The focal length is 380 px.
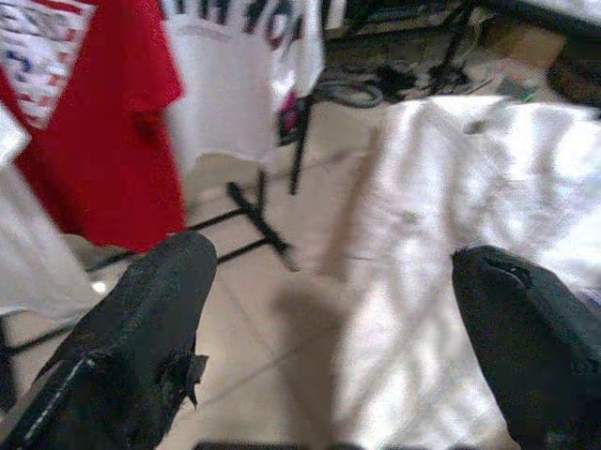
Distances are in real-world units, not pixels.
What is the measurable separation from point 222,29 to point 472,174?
1.767ft

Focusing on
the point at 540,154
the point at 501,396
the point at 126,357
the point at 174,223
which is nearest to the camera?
the point at 126,357

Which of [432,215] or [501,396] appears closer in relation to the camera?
[501,396]

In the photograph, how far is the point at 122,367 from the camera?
0.06 m

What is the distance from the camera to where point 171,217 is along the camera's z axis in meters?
0.74

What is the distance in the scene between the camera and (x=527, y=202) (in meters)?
0.27

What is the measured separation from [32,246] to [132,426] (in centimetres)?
71.4

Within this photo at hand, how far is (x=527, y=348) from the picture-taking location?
0.07 meters

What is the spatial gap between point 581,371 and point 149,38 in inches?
21.39

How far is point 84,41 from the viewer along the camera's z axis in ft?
1.62

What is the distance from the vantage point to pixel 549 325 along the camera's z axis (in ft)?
0.22

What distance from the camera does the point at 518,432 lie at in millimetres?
74

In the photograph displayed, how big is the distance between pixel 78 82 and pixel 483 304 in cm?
60.9

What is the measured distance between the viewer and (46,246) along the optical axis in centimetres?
64.5

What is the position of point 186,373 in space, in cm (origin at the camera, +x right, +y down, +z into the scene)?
(-2.3, 2.9, 7.5)

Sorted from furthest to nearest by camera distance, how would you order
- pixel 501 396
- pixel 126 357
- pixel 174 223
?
pixel 174 223 > pixel 501 396 > pixel 126 357

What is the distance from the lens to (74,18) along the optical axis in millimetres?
475

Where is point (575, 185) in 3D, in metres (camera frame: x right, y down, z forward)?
(0.186, -0.027, 0.261)

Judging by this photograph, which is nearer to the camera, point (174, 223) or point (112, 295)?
point (112, 295)

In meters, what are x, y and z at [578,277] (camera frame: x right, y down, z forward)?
(0.188, 0.036, 0.261)

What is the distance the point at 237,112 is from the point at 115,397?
2.512 ft
